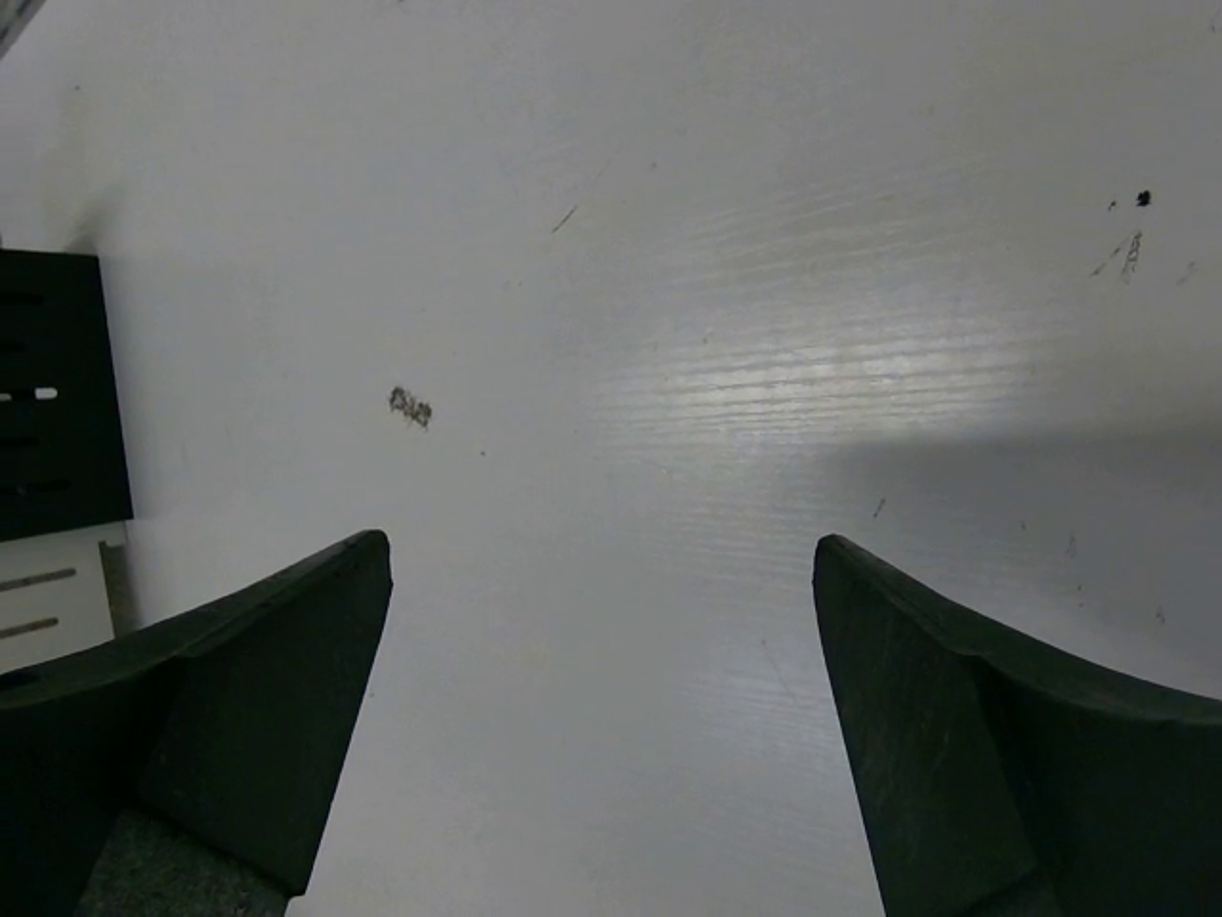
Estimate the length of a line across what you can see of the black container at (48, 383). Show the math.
Real size: about 18.7 cm
Opposite edges: (66, 255), (66, 530)
Apparent size = 530 - 255 = 275 px
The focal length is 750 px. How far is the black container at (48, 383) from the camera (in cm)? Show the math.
Depth = focal length * real size / apparent size = 750 * 18.7 / 275 = 51.0 cm
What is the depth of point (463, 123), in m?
0.28
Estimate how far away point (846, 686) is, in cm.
12.6
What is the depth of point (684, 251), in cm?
23.1
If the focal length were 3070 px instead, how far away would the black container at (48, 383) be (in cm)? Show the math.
Depth = focal length * real size / apparent size = 3070 * 18.7 / 275 = 208.8 cm
